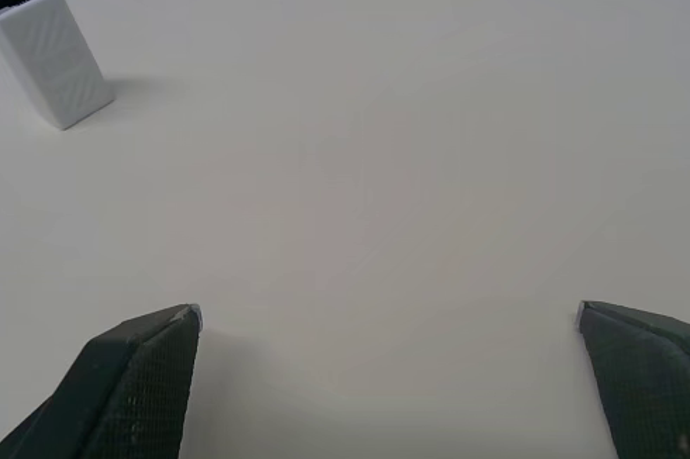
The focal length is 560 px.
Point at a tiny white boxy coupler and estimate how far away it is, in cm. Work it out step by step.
Pixel: (44, 54)
Endpoints: (12, 72), (79, 31)
Apparent span = √((79 - 12)² + (72 - 31)²) = 79 px
True span ≈ 2.0 cm
Depth = focal length × true span / apparent span = 560 × 2.0 / 79 = 14.2 cm
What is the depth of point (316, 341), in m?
0.106
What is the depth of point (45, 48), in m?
0.143
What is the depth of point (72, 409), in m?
0.063
